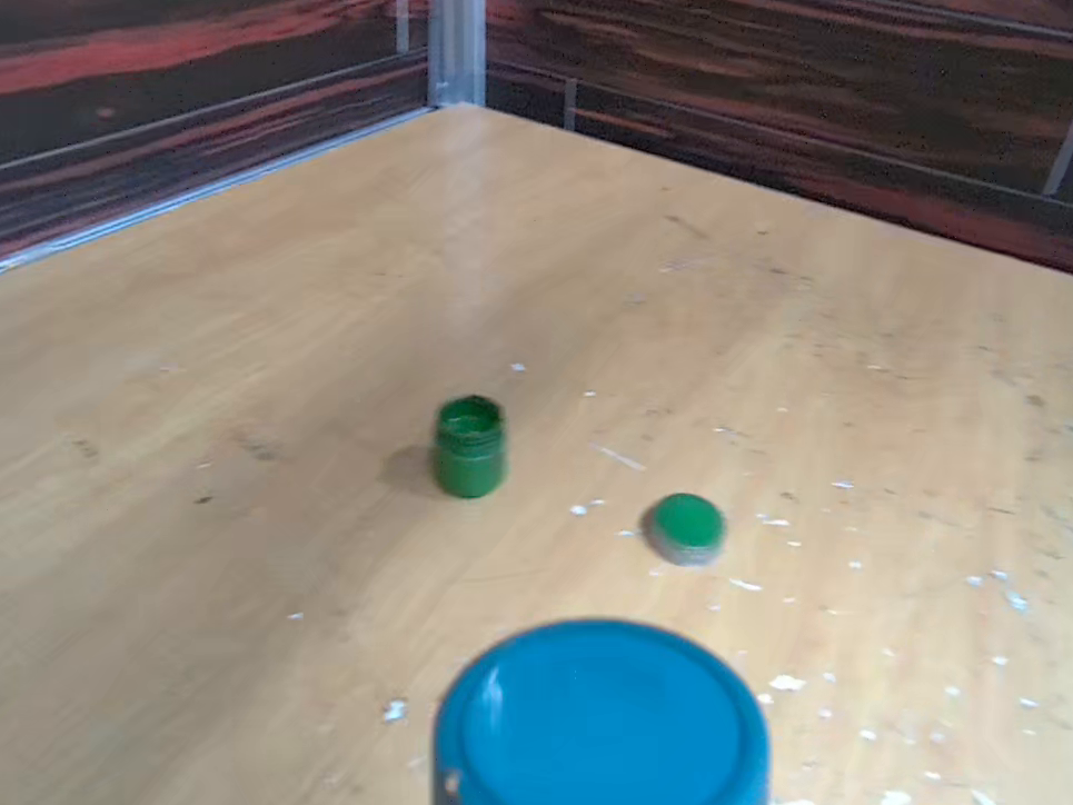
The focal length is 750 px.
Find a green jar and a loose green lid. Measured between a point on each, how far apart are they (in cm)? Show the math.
Green jar: pixel (473, 446), depth ≈ 33.1 cm
Loose green lid: pixel (686, 530), depth ≈ 32.7 cm
Offset across the image ≈ 10.0 cm
Depth offset = 33.1 − 32.7 = 0.4 cm
Distance = √(offset across the image² + depth offset²) = √(10.0² + 0.4²) = 10.0 cm
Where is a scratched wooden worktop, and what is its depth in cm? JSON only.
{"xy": [61, 604], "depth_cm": 28.3}
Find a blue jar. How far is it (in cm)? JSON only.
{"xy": [602, 778], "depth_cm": 6.3}
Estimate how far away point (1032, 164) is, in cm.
61.2
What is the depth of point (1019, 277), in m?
0.580
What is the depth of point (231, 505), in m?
0.328
